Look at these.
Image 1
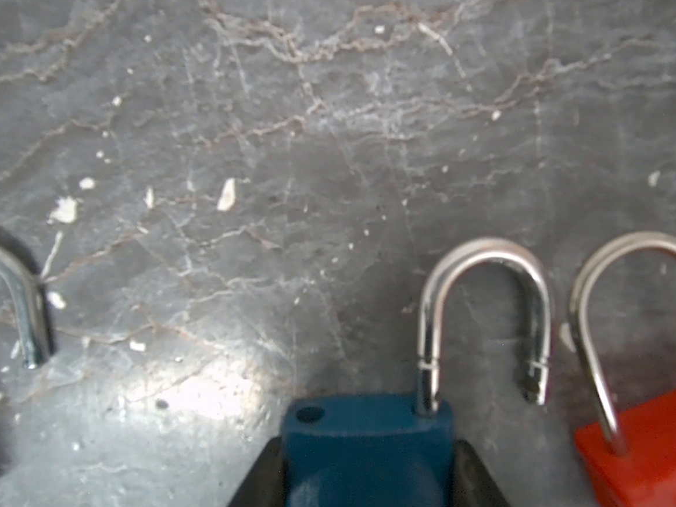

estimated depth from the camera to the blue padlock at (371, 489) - 76 mm.
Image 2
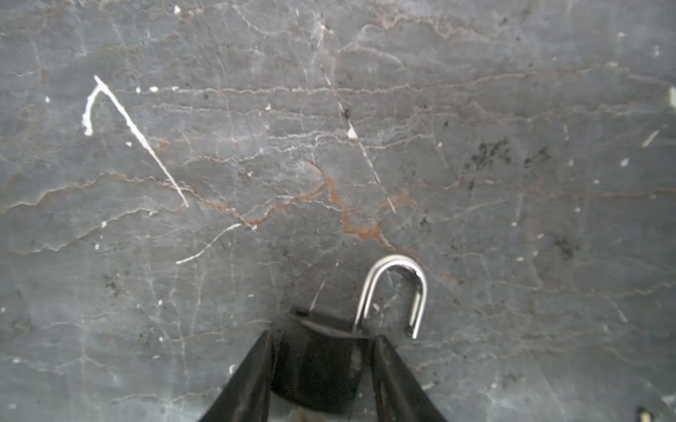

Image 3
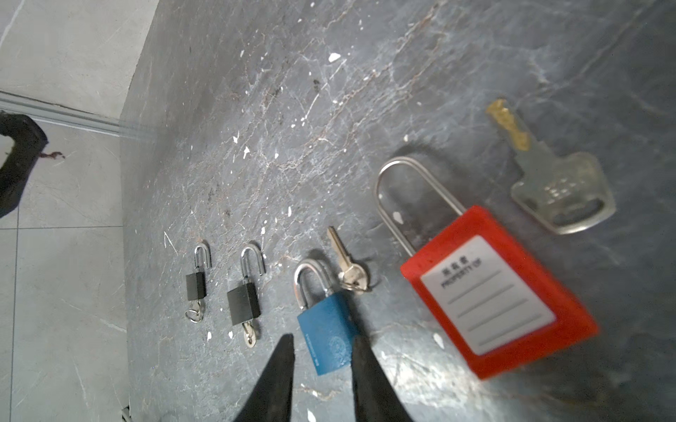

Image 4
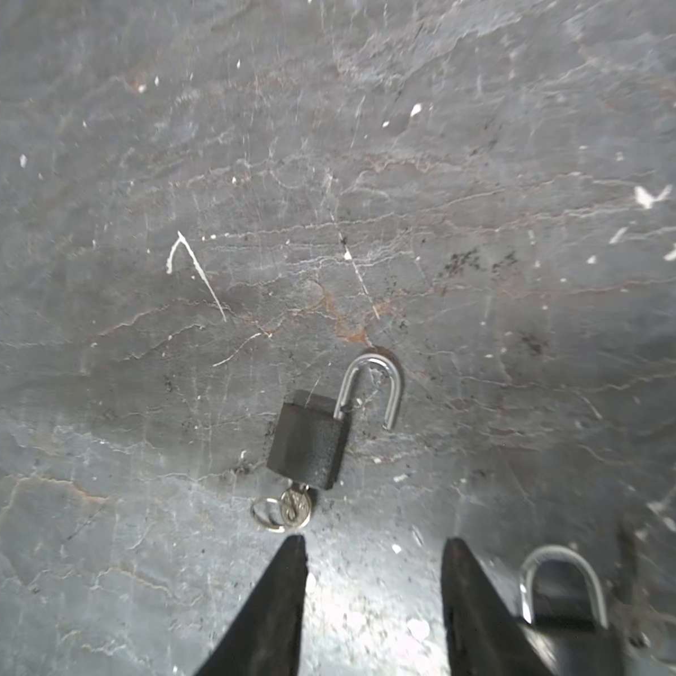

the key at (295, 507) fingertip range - 83 mm.
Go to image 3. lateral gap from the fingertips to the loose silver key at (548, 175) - 82 mm right.
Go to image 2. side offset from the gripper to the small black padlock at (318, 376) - 1 mm left.
